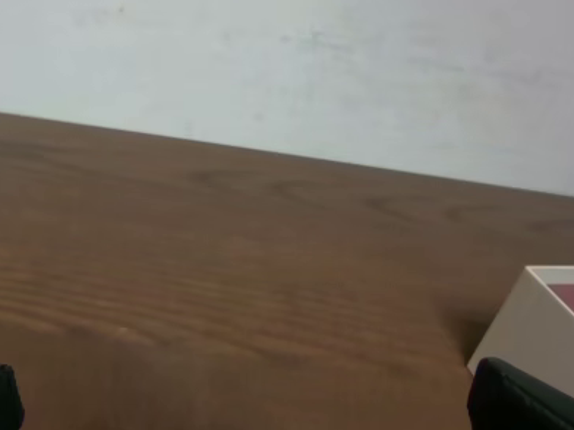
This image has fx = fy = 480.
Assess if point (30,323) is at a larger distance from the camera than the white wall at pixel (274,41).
No.

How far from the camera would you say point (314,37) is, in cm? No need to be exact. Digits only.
55

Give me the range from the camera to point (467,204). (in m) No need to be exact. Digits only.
0.60

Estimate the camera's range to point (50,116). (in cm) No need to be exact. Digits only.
58

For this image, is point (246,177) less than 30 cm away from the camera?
No.

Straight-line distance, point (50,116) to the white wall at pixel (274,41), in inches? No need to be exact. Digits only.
12

